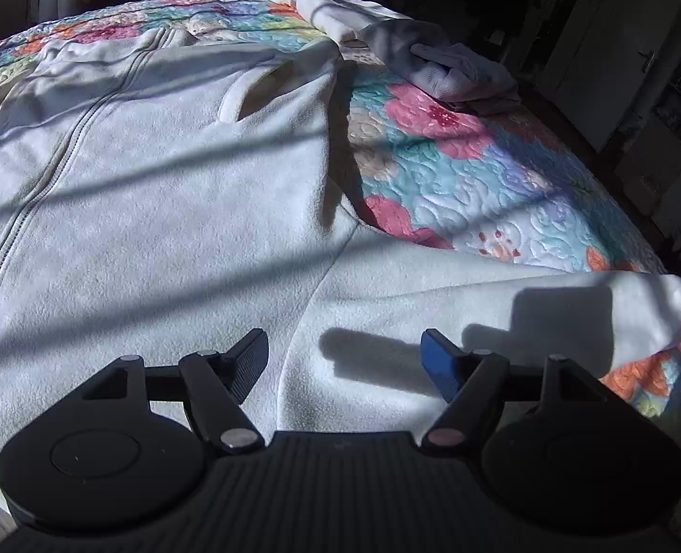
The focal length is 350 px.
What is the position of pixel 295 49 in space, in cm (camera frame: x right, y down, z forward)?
(-7.0, -34.6, 45.7)

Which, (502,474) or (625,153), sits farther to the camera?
(625,153)

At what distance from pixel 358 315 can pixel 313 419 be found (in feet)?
0.224

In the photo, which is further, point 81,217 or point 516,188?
point 516,188

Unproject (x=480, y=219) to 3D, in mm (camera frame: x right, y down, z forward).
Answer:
(138, -55, 324)

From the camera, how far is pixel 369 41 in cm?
47.4

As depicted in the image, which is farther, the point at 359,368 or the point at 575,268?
the point at 575,268

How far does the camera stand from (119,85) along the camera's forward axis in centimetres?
29.6

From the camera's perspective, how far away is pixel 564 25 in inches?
81.29

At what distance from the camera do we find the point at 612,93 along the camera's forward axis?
1.893 m

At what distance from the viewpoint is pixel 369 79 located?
43.7cm

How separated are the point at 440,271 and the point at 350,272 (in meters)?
0.066

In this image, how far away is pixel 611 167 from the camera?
2.126 meters

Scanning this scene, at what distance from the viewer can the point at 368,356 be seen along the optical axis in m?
0.194

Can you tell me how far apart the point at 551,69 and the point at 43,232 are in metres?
3.605

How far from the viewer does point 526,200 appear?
1.172 feet

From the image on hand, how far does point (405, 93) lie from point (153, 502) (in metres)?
0.498

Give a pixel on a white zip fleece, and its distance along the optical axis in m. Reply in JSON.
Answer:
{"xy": [156, 207], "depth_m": 0.226}
